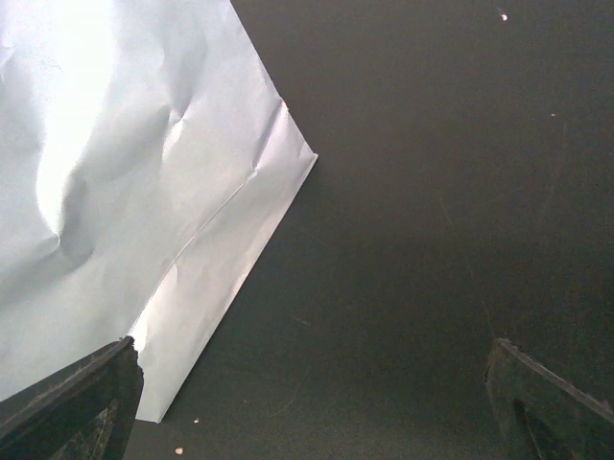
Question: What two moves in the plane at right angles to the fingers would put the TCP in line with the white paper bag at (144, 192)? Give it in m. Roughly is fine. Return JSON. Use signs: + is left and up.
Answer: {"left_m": 0.08, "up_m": 0.01}

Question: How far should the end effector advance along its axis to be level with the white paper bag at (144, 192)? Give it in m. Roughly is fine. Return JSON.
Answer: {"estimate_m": 0.09}

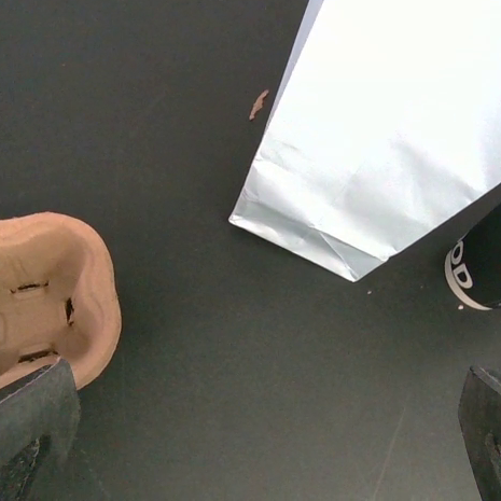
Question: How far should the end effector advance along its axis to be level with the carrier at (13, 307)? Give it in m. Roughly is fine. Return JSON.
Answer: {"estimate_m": 0.14}

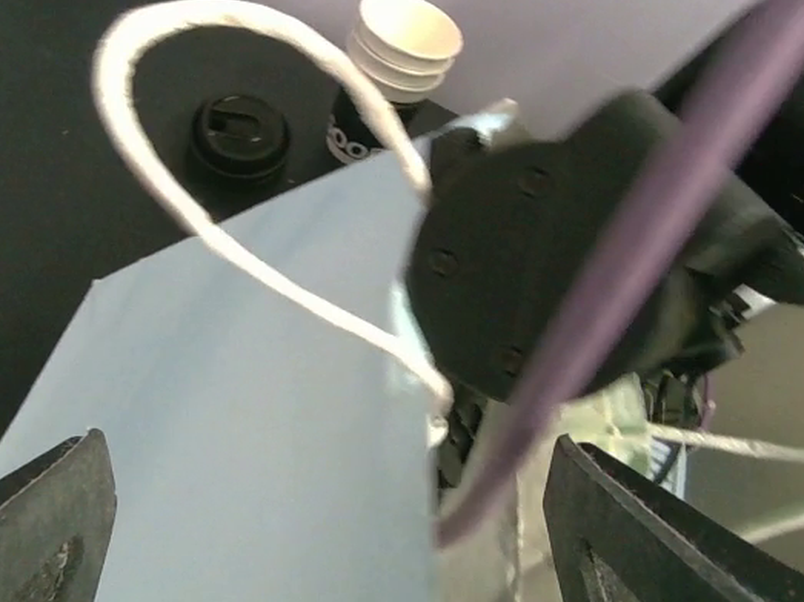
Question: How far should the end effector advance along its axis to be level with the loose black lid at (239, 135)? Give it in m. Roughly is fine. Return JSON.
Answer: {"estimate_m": 0.43}

